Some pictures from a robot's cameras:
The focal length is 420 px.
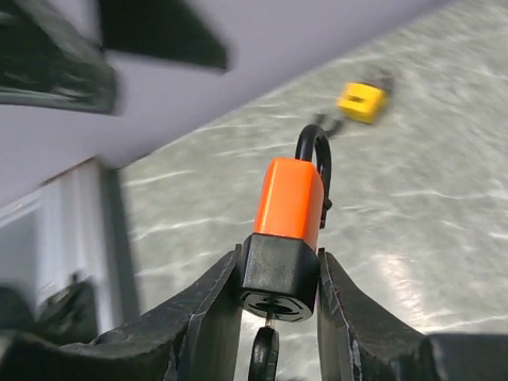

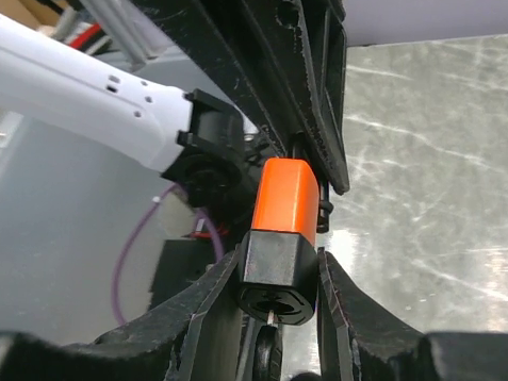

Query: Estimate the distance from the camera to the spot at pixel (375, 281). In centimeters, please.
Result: 40
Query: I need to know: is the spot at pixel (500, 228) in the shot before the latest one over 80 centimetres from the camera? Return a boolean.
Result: False
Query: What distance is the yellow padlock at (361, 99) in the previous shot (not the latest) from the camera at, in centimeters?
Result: 49
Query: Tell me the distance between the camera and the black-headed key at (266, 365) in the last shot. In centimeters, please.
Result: 12
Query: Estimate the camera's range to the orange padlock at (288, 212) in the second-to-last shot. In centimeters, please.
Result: 12
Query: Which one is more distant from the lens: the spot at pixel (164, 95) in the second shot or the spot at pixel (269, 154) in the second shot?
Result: spot at pixel (269, 154) in the second shot
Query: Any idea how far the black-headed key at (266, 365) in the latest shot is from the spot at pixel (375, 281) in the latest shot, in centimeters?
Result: 31
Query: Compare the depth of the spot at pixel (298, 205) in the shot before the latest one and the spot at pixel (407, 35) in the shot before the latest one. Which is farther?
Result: spot at pixel (407, 35) in the shot before the latest one
